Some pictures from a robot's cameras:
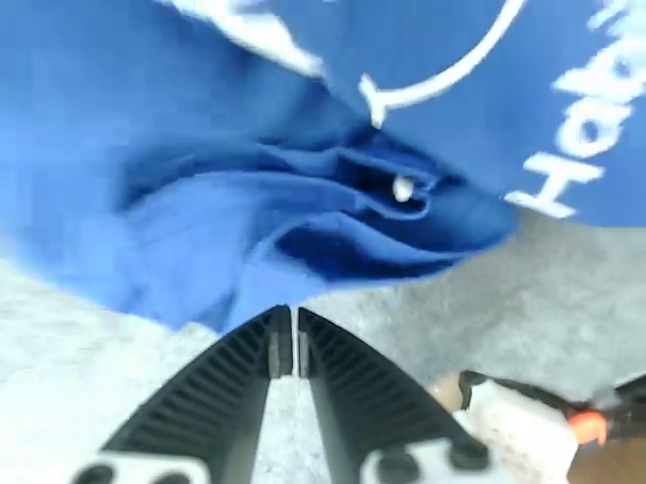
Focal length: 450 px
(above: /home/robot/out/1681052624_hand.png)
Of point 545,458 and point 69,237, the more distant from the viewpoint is point 545,458.
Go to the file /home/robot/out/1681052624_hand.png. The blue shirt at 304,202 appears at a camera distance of 15.9 cm.
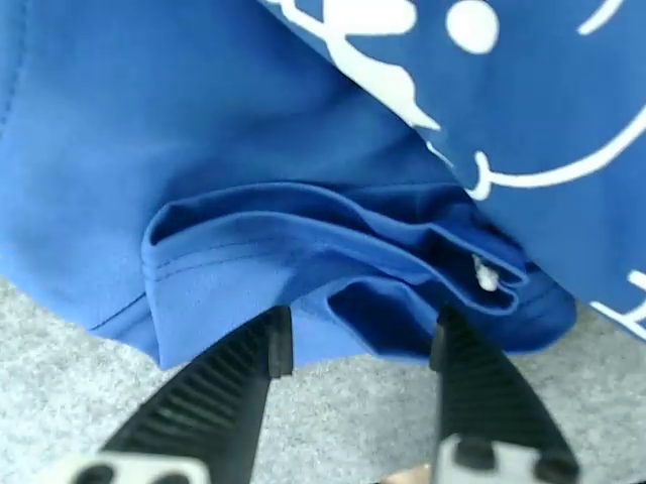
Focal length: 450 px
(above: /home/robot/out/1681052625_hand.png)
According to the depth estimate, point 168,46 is 10.8 cm from the camera.
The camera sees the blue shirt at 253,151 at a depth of 12.2 cm.
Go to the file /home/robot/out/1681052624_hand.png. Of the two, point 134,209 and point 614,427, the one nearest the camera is point 134,209.
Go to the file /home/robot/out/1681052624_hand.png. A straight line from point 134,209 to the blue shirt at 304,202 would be 5.7 cm long.
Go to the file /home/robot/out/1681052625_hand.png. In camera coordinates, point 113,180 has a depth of 12.6 cm.
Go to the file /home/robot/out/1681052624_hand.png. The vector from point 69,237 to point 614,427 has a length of 27.2 cm.
